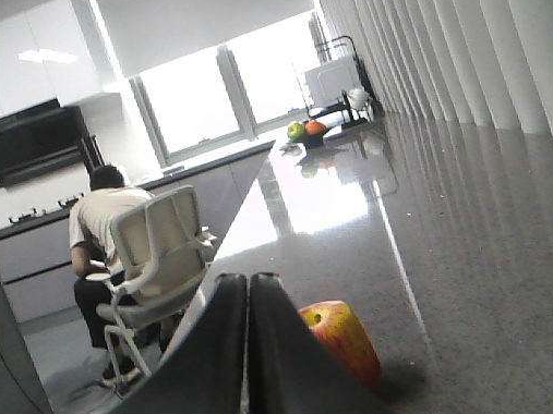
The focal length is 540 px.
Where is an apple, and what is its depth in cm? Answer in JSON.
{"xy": [333, 320], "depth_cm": 37.8}
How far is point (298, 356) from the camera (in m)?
0.09
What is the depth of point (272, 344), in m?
0.09
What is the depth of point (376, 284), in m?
0.59
